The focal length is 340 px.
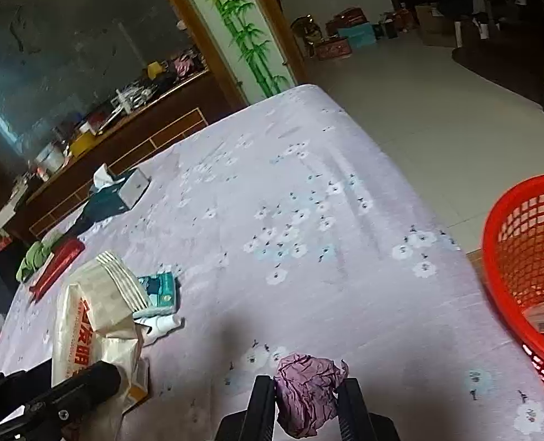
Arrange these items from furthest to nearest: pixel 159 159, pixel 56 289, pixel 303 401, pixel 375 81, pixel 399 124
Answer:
1. pixel 375 81
2. pixel 399 124
3. pixel 159 159
4. pixel 56 289
5. pixel 303 401

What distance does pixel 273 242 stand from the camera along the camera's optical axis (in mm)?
378

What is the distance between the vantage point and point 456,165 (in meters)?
1.51

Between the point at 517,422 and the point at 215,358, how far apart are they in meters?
0.25

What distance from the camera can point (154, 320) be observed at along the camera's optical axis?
0.34 metres

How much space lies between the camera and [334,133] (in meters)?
0.52

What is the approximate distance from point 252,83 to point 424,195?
0.88 metres

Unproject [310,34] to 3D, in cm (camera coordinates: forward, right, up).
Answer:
(397.4, 42.9, 247.4)

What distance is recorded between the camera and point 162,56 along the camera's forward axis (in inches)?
45.73

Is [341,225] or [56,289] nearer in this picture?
[341,225]

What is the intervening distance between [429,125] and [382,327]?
1966 mm

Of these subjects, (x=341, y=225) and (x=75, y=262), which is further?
(x=75, y=262)

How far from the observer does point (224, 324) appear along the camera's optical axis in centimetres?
31.9

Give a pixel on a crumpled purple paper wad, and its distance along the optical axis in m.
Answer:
(308, 401), 0.110 m

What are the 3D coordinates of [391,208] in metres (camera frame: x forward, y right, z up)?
(0.330, 0.119, 0.015)

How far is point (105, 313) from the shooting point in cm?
15.4

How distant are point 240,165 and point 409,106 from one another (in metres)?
2.00

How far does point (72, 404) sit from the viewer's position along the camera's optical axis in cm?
12.0
